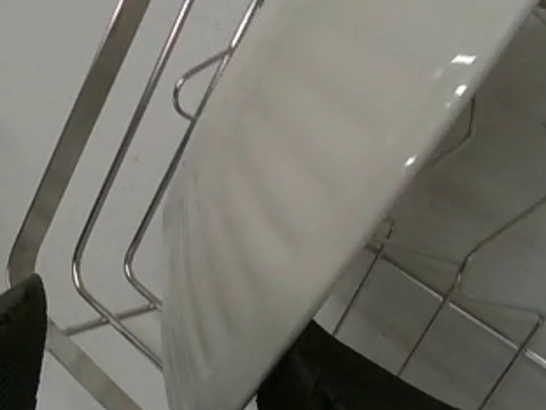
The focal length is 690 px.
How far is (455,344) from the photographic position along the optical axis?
290 millimetres

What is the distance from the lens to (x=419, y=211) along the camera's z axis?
300 millimetres

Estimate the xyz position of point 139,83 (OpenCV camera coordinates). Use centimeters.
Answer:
(-7.5, -6.8, 37.7)

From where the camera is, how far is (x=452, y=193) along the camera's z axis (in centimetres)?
29.4

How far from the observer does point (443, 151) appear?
0.30 m

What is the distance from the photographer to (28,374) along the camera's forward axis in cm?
12.1

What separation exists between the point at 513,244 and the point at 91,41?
0.26 metres

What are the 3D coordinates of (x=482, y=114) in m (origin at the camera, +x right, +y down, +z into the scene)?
(0.083, -0.036, 0.291)

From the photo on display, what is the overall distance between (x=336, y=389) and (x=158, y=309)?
28.7cm

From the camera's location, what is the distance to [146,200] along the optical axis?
0.37m

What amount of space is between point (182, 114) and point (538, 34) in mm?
170

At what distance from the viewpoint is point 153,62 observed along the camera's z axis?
1.228 ft

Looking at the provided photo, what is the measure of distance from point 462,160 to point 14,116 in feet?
0.92

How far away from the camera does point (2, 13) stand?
43.8 cm

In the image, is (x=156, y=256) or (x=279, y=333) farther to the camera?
(x=156, y=256)

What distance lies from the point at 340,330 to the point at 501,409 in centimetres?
7.1

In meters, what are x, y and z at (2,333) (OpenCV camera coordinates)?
(-0.043, 0.020, 0.104)

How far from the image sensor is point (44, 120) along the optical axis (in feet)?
1.35

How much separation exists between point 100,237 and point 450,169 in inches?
7.69
